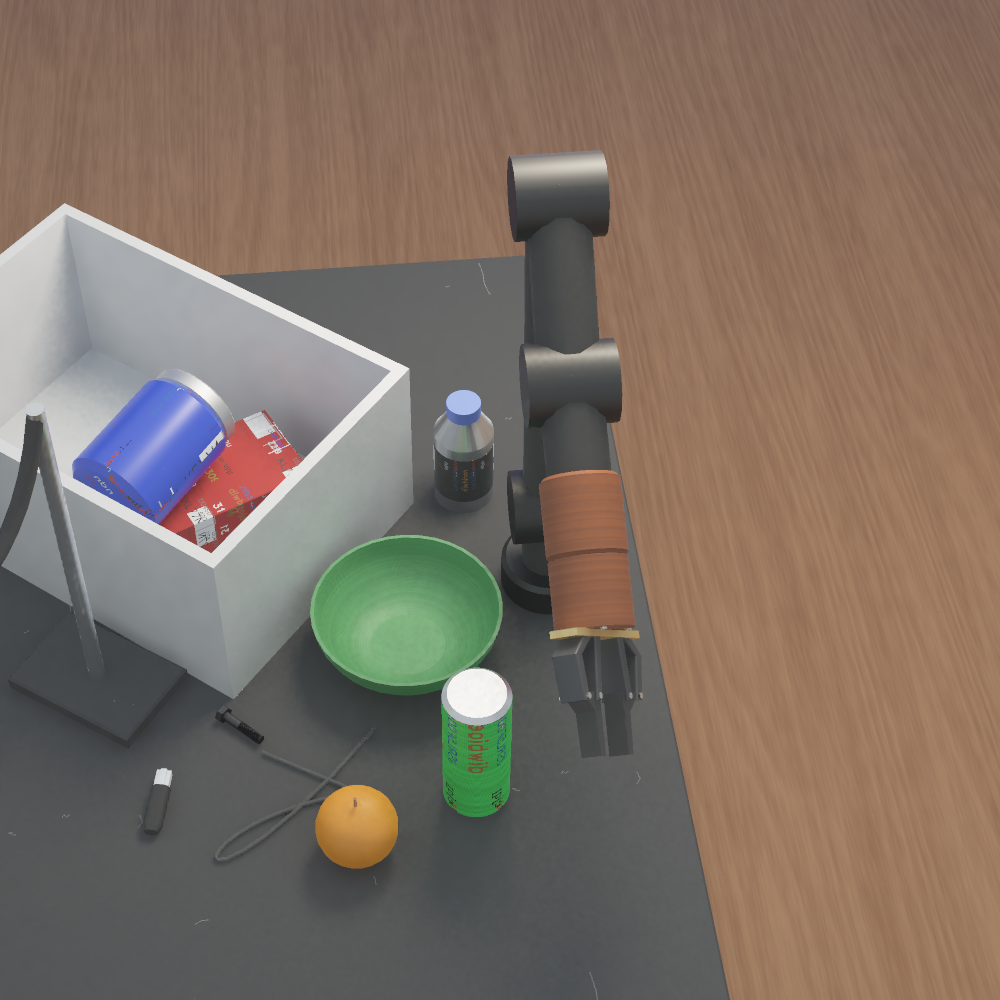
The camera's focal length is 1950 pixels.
Depth of the can @ (476, 741) from the viewer?

146 cm.

At what distance from the camera does the spot at (322, 242) appear?

303 cm.

I'd like the distance from the camera to the bolt @ (238, 724).

159 cm.

The plug @ (157, 802) or the spot at (140, 376): which one is nearer the camera?

The plug @ (157, 802).

The bottle @ (463, 454) and the bolt @ (238, 724): distance?

31 cm.

Distance from camera to the spot at (330, 474): does it exceed 400 cm? (yes/no)

No.

Can you tell how far the spot at (409, 486) is from the camera?

174 cm.

Estimate the camera's range to the bottle @ (463, 454).

169 cm.

